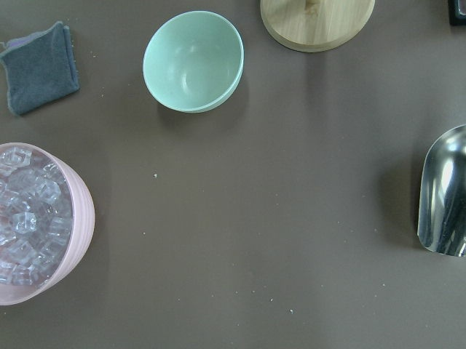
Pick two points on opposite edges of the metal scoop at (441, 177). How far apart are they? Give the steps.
Actual size ≈ 13.1 cm
Endpoints: (441, 136), (441, 253)
Size in pixels = 253 − 136 = 117 px
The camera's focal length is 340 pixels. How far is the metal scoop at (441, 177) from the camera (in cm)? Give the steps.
Distance = focal length × actual size / size in pixels = 340 × 13.1 / 117 = 38.1 cm
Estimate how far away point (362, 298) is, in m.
0.398
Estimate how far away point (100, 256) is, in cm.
48.2
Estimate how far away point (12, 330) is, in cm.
49.9
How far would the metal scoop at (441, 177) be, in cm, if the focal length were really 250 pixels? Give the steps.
Distance = focal length × actual size / size in pixels = 250 × 13.1 / 117 = 28.0 cm
